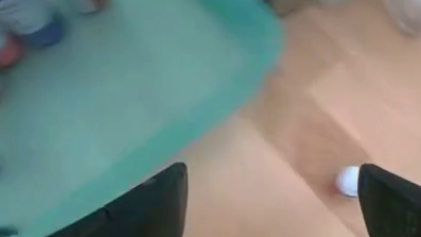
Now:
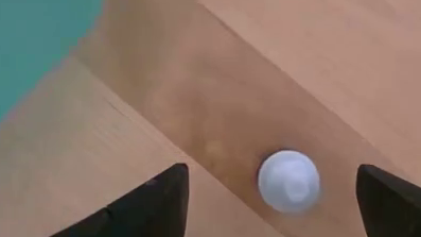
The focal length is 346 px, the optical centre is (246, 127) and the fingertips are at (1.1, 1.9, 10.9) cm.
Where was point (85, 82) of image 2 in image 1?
[248, 129]
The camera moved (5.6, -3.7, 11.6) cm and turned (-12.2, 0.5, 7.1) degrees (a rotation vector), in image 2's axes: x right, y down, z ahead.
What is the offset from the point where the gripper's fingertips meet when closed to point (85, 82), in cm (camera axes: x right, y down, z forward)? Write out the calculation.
In image 1: (248, 129)
Lens distortion: small
With the camera's turn undone = (248, 129) rotated by (12.2, -0.5, -7.1) degrees = (241, 54)
Shift in x = 241 - 85 = 156 px
Pixels from centre = 241 - 246 = -5 px
Depth = (focal length * move right - pixels from centre * move ahead) / shift = (346 * 5.6 - (-5) * 11.6) / 156 = (1937.6 - (-58)) / 156 = 1995.6 / 156 = 12.8 cm
Right of the camera = (x - centre x) * depth / focal length = (85 - 246) * 12.8 / 346 = -6.0 cm
Down from the camera = (y - centre y) * depth / focal length = (82 - 127) * 12.8 / 346 = -1.7 cm
From the fingertips = (right, down, depth) - fingertips = (-6.0, -1.7, 12.8) - (1.1, 1.9, 10.9) = (-7.1, -3.6, 1.9) cm
Would the fingertips close on that exact spot? no
